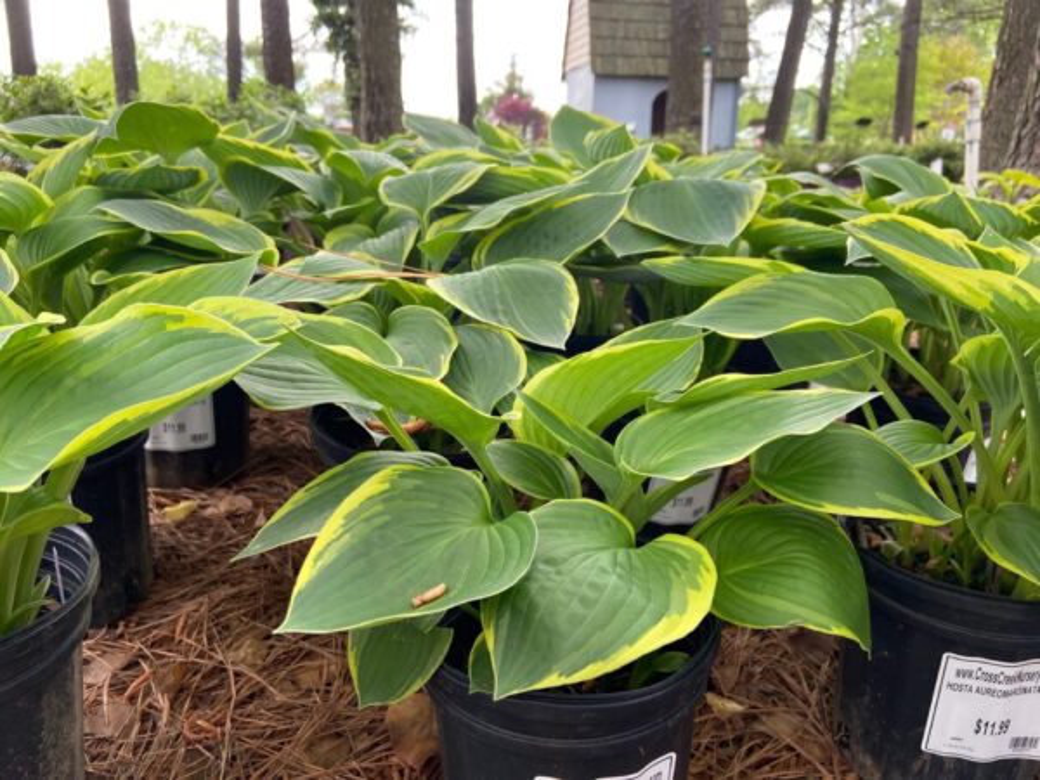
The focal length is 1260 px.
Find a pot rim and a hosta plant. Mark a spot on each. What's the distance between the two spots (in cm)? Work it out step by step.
Pot rim: pixel (612, 695), depth ≈ 68.4 cm
Hosta plant: pixel (571, 513), depth ≈ 69.7 cm
Gap in the image plane ≈ 10.0 cm
Depth gap = 69.7 - 68.4 = 1.3 cm
Straight-line distance = √(gap in the image plane² + depth gap²) = √(10.0² + 1.3²) = 10.1 cm
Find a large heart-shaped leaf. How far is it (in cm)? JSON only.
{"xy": [727, 429], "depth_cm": 69.0}
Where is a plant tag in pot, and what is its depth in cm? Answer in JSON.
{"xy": [985, 709], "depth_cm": 80.6}
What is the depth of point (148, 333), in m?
0.634
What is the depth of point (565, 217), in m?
1.064
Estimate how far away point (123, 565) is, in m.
1.051
